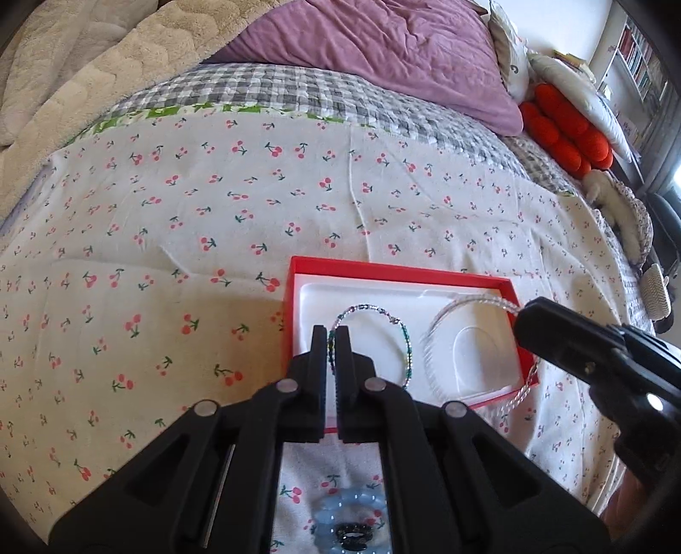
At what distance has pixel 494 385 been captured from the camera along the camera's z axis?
0.484 ft

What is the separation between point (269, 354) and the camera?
16.4cm

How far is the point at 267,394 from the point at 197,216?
0.532ft

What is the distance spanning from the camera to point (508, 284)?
180 millimetres

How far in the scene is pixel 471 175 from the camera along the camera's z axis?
1.020 feet

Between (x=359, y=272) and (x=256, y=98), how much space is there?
25.2cm

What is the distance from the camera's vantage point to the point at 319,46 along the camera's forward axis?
35.1cm

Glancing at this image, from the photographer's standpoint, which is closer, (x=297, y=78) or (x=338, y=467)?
(x=338, y=467)

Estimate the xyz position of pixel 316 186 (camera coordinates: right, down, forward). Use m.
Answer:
(-0.013, -0.083, 0.254)

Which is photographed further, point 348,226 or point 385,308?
point 348,226

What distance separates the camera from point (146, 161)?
0.694 feet

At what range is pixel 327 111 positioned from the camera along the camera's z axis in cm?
27.3

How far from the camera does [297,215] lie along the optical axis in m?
0.214

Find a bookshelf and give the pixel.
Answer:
(639,55)

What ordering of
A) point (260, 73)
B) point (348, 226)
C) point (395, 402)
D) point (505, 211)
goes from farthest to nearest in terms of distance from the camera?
point (505, 211) → point (260, 73) → point (348, 226) → point (395, 402)

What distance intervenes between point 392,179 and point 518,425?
11.35 inches

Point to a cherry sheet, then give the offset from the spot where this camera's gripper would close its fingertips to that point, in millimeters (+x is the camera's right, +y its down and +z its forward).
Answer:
[213,205], offset (-94, -87, 65)

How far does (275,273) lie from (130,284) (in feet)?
0.380

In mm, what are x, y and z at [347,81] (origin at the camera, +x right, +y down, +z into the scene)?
(29, -304, 346)
